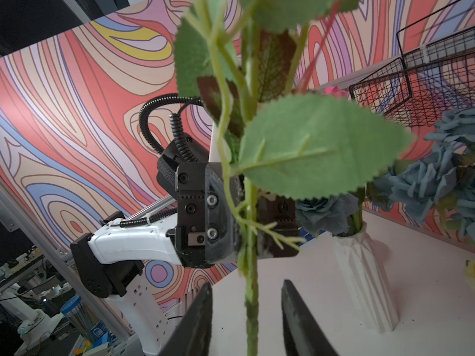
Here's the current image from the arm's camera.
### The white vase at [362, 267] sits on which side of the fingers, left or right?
Right.

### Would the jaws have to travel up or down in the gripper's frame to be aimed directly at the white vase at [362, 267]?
Down.

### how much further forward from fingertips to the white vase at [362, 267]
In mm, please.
209 millimetres.

